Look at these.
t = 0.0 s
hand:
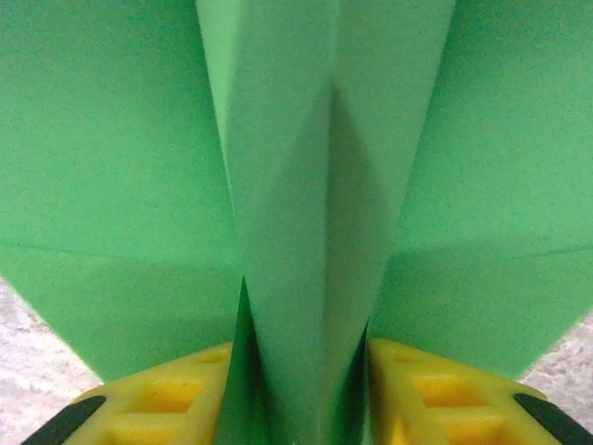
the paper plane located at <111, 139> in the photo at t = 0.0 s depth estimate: 7.8 cm.
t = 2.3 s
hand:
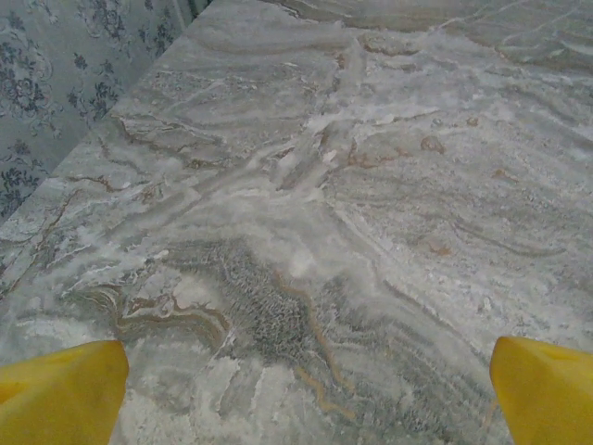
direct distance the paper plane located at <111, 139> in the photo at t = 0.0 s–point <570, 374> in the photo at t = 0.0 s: 12.8 cm.
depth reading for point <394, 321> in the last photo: 15.4 cm.
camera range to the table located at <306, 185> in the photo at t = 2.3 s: 20.9 cm.
